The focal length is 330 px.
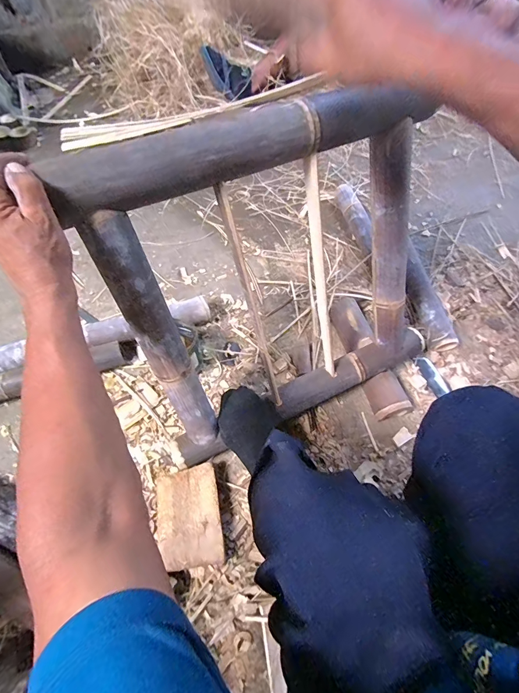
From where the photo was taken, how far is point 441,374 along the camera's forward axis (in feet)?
2.653

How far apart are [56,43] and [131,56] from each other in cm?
46.2

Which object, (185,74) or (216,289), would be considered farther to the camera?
(185,74)

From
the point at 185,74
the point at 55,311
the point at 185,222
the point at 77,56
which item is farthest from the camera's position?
the point at 77,56

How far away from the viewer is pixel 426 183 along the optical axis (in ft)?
3.672

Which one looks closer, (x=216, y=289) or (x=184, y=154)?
(x=184, y=154)

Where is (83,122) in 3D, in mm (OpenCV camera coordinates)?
(-662, -842, 1236)

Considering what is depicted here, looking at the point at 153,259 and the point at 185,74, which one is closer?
the point at 153,259

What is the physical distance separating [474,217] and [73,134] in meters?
1.395

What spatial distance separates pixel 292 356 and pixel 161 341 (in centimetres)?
39.0

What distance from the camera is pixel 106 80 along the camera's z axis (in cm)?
126.7

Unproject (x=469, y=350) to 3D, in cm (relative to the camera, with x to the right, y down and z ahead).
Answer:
(53.8, 1.0, 84.3)

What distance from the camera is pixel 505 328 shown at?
0.866 m

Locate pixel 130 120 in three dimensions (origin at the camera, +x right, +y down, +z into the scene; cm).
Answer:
(-47.2, -82.2, 119.6)

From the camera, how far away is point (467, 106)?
24.1cm

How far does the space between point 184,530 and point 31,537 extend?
1.403ft

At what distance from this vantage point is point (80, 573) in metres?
0.200

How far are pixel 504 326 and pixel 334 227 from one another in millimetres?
557

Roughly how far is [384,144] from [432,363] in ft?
1.757

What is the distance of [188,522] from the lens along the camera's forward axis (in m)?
0.601

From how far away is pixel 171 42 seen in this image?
124.2 centimetres

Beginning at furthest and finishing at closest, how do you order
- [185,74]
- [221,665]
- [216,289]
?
[185,74] → [216,289] → [221,665]

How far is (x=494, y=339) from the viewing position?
0.858 metres
